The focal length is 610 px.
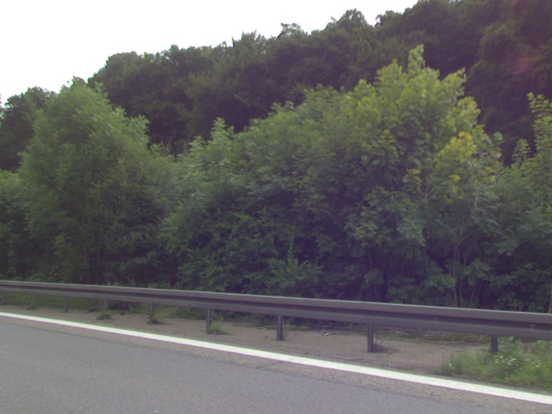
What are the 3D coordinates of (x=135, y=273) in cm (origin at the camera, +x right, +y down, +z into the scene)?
(-387, 182, 1758)

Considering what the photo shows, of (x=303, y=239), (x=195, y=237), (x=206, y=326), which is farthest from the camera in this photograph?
(x=195, y=237)

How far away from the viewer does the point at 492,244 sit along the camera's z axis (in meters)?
13.4

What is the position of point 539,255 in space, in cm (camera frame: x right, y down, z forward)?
(580, 104, 1291)

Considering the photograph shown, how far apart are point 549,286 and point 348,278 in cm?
429

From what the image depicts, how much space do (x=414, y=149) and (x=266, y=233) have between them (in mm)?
4002

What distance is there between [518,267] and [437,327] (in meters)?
6.19

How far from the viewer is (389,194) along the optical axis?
12.7 metres

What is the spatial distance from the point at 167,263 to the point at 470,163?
8.58 meters

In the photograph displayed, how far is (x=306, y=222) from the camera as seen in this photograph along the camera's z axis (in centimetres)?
1465

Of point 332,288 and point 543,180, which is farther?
point 332,288

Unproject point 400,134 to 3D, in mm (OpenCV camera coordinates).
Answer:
(3028, -1706, 14753)

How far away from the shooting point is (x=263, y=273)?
48.8ft

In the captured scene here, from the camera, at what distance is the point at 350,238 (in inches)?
517

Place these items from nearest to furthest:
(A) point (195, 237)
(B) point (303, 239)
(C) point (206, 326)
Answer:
(C) point (206, 326), (B) point (303, 239), (A) point (195, 237)

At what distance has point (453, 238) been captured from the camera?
12.5 metres

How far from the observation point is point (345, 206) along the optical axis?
13.4 metres

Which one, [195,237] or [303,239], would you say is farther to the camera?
[195,237]

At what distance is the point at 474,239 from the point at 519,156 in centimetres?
225

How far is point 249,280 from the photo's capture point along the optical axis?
1477cm

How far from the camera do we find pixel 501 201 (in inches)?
530

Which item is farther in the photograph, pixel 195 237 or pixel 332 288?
pixel 195 237

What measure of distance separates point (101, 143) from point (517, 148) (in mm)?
11611
